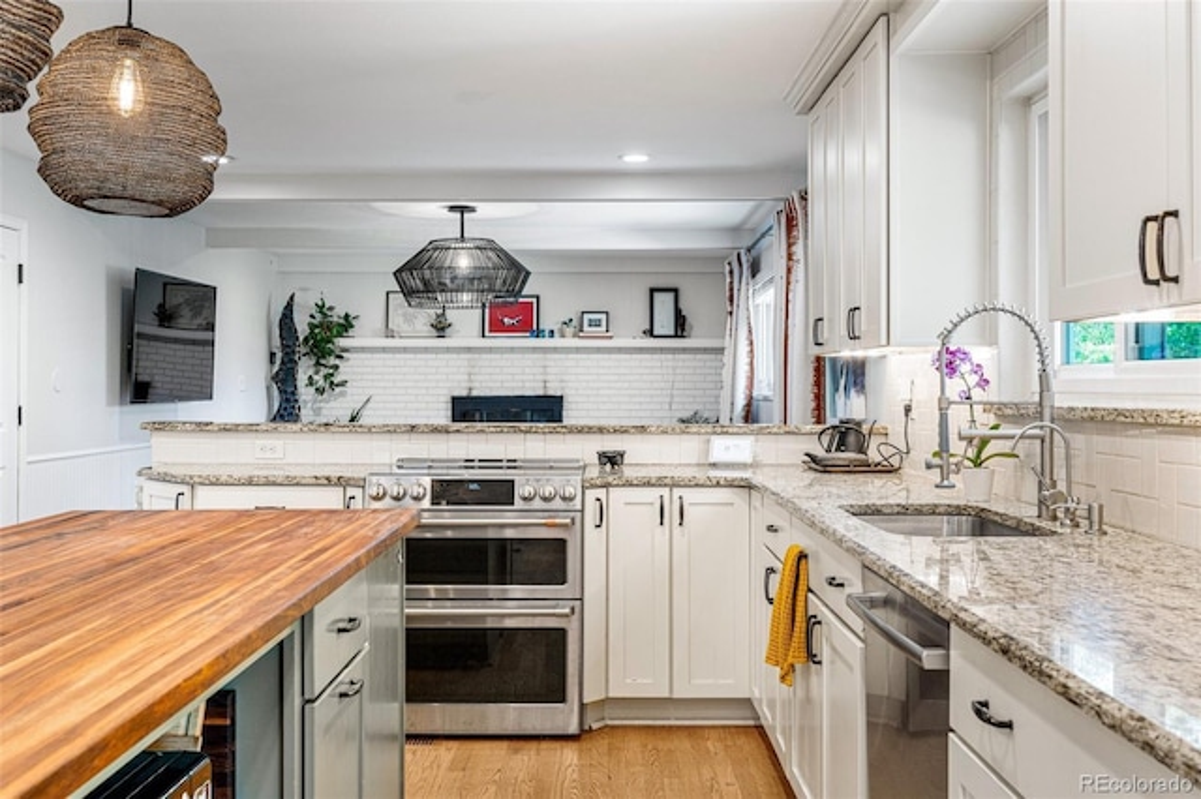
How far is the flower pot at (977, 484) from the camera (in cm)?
259.4
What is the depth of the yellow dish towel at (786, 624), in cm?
245.1
